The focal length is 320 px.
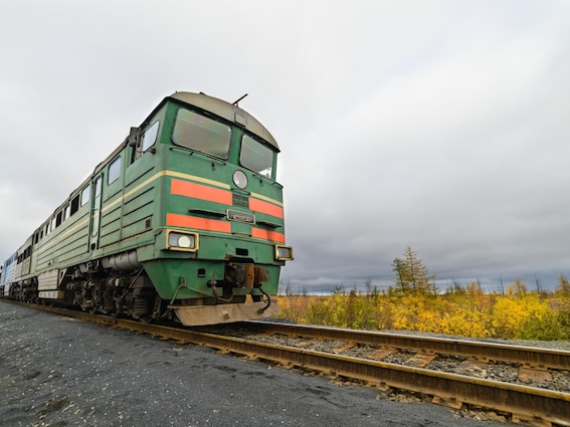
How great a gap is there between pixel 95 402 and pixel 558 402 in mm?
3643

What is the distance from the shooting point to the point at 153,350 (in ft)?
15.0

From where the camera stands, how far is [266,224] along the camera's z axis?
6355 mm

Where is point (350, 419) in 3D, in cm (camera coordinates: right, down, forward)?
(47, 149, 233)

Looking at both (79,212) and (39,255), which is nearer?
(79,212)

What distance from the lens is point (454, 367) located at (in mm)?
3586

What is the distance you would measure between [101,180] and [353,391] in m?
7.58

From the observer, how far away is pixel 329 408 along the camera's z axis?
2.52 meters

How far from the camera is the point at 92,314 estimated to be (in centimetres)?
841

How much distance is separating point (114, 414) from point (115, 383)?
2.72 feet

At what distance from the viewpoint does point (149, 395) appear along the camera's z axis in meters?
2.84

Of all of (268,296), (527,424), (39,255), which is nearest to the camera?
(527,424)

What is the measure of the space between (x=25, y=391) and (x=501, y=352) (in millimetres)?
5179

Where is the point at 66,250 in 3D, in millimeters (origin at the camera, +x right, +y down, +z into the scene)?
(-6668, 1133, 9566)

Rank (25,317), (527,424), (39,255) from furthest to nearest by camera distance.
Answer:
(39,255) → (25,317) → (527,424)

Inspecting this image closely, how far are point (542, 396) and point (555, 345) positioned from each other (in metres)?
3.21

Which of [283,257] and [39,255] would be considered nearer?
[283,257]

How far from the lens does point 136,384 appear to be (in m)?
3.14

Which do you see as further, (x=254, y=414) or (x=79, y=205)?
(x=79, y=205)

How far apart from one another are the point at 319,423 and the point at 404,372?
116cm

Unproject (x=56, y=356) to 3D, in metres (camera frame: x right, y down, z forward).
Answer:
(-3.23, 2.02, 4.42)

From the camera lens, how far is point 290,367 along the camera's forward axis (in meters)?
3.71

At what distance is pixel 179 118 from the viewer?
5501 mm
